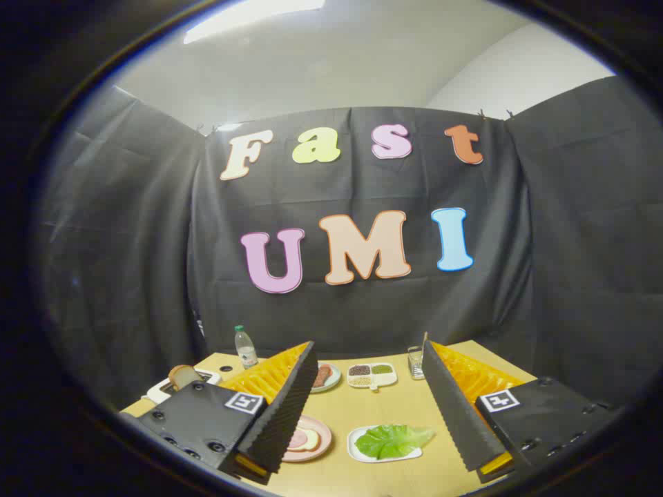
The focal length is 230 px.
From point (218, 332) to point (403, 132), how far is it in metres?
1.436

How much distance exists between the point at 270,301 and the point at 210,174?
0.832 m

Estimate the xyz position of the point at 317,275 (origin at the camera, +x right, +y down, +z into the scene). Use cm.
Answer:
(-6.3, 12.9, 96.2)

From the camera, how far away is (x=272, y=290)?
99.3cm

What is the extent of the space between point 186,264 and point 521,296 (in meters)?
1.643

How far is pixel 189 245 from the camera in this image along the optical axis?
1039 mm

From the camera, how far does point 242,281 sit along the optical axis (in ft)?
3.327

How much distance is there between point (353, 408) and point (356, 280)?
58.0 centimetres

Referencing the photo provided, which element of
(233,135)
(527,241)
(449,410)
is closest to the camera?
(449,410)

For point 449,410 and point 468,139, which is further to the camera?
point 468,139

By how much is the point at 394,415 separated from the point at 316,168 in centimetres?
109.5

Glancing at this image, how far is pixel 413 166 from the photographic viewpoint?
890 millimetres

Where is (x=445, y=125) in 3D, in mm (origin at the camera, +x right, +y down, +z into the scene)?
(514, -712, 855)

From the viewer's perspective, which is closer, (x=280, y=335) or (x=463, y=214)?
(x=463, y=214)

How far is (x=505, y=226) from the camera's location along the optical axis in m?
0.743

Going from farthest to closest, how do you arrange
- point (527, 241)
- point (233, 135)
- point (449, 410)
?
point (233, 135), point (527, 241), point (449, 410)

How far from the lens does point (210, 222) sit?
1.033 m

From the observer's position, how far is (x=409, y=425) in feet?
1.201

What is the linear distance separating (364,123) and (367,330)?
43.75 inches

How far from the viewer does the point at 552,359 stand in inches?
19.58

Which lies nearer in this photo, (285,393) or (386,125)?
(285,393)

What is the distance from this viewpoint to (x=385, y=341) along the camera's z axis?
90.4 centimetres

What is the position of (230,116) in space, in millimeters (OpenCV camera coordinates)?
(-1081, -1462, 1689)
